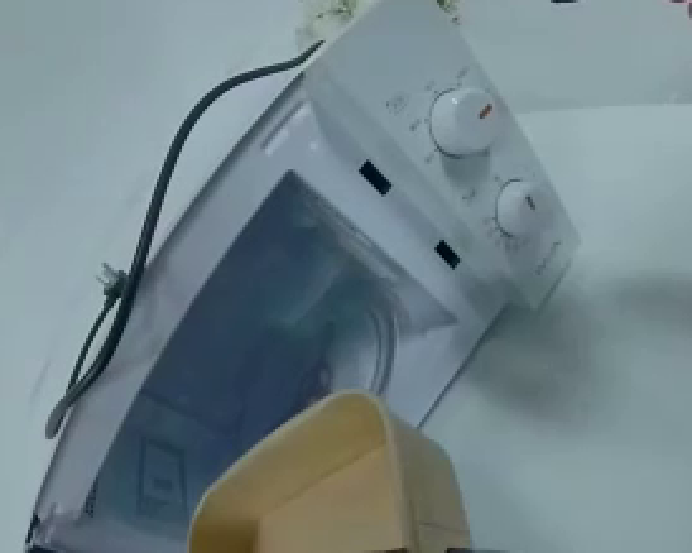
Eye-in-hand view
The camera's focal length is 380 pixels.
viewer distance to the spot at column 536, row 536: 20 cm
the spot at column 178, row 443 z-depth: 48 cm
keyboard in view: no
